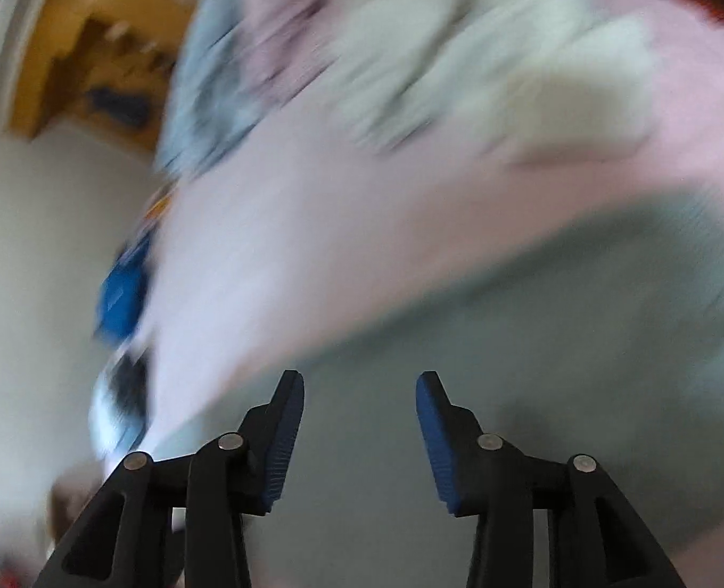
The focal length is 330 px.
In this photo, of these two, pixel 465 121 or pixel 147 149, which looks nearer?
pixel 465 121

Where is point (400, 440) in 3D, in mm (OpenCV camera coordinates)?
(23, 87, 181)

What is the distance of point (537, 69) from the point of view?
161 millimetres

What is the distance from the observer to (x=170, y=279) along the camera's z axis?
73.4 cm

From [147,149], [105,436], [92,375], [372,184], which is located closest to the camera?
[372,184]

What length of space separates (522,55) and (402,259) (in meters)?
0.180

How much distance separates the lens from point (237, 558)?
0.043 metres

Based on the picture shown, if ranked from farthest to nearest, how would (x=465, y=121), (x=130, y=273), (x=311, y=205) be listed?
(x=130, y=273) > (x=311, y=205) > (x=465, y=121)

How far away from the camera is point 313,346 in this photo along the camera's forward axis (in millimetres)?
262

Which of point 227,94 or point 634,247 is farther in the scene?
point 227,94

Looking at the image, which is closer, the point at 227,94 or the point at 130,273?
the point at 227,94

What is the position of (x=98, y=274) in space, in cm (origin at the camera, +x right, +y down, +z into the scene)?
(-168.2, -12.4, 161.4)

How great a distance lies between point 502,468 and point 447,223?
6.76 inches

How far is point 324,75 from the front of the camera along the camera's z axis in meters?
0.462

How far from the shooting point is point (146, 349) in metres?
0.691

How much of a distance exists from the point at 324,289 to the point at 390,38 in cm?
24.4

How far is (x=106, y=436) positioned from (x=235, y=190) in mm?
641

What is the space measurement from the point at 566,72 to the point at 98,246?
7.882 feet

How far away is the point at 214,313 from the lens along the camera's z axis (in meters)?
0.433

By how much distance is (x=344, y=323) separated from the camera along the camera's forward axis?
0.811 ft

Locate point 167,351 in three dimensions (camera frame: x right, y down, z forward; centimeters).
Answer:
(-39.2, 11.6, 57.7)

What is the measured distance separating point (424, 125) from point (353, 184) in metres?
0.087

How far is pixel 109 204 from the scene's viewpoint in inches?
69.89
